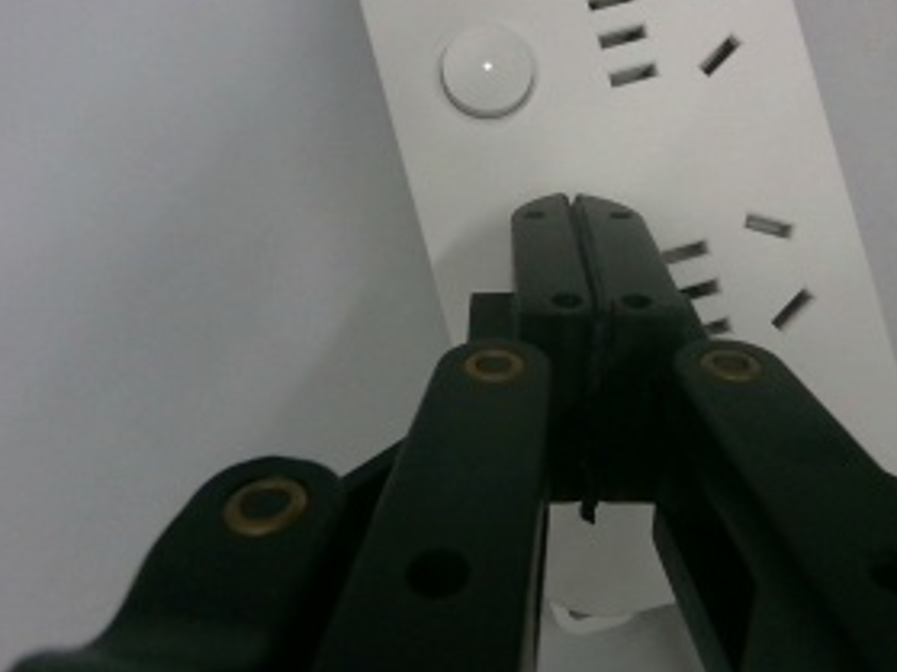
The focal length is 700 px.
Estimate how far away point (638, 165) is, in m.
0.111
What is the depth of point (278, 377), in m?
0.138
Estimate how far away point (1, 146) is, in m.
0.139
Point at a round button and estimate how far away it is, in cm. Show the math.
Position in the image: (490, 59)
Endpoints: (442, 72), (535, 72)
Apparent span = 535 - 442 = 93 px
Real span ≈ 1.5 cm
Distance from the camera = focal length · real span / apparent span = 700 · 1.5 / 93 = 11.3 cm
